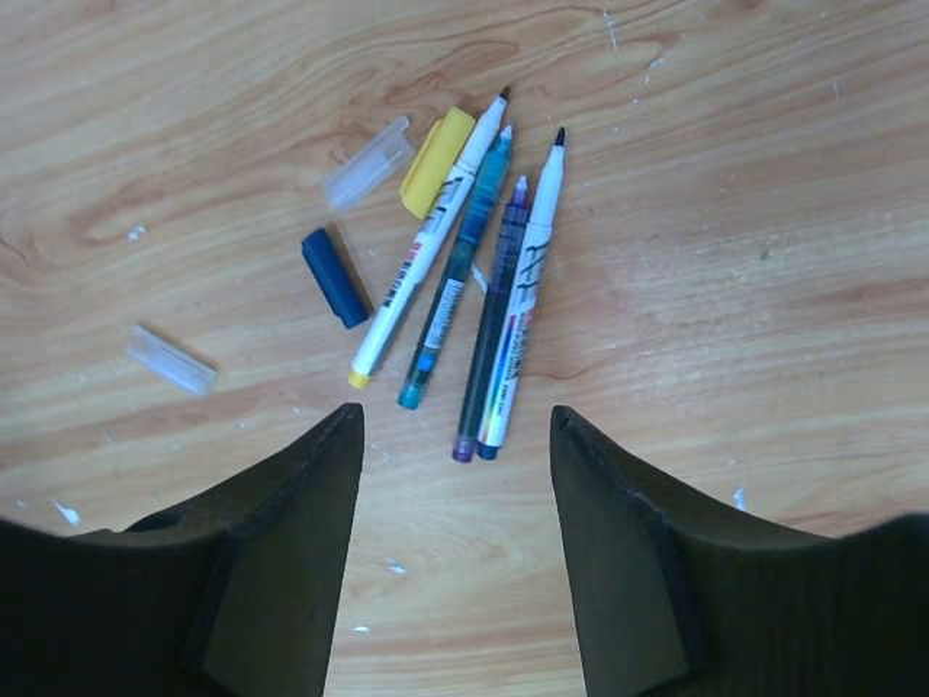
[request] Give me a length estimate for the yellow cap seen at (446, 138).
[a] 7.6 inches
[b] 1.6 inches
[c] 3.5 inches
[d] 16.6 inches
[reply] b
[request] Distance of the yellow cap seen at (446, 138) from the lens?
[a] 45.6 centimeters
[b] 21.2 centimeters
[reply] b
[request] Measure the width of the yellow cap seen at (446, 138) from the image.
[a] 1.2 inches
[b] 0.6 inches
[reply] b
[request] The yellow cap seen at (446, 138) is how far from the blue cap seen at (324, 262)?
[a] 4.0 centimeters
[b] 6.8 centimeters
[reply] b
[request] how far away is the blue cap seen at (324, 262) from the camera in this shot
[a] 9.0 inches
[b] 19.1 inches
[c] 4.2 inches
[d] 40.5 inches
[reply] a
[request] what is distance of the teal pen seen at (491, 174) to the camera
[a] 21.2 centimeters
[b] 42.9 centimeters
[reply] a
